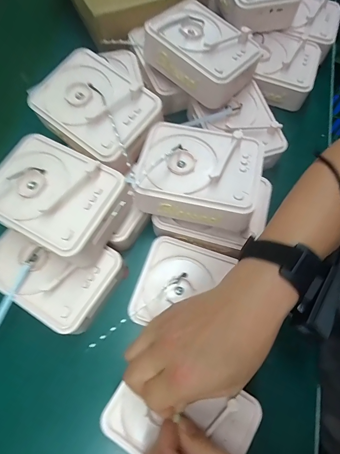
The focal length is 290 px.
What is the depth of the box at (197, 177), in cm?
32.1
